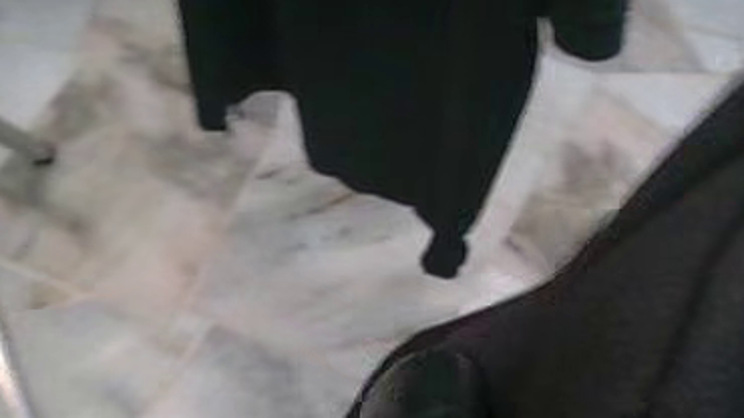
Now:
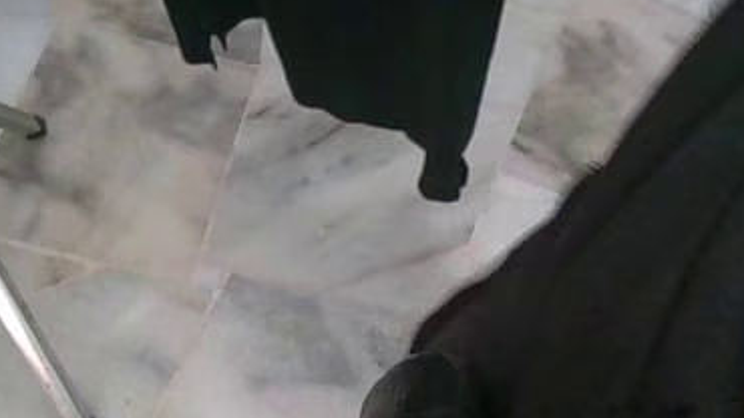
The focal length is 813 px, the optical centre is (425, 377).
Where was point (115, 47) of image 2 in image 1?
[136, 90]
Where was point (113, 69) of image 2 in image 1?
[131, 110]
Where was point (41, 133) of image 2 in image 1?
[48, 161]
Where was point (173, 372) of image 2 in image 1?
[141, 413]
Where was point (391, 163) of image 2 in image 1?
[387, 241]
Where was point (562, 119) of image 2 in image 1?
[554, 224]
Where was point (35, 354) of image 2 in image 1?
[4, 374]
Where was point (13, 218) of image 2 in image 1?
[7, 237]
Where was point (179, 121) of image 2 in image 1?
[187, 170]
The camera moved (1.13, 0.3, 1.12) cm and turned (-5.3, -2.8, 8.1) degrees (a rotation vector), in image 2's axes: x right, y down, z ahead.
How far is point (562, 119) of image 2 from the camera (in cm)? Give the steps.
Same point in image 1: (554, 224)
Lens distortion: small
With the camera's turn undone = (554, 224) rotated by (5.3, 2.8, -8.1) degrees = (569, 123)
Disparity in x = 569 - 562 = 7 px, too small to triangulate
Estimated depth ≈ 92.7 cm
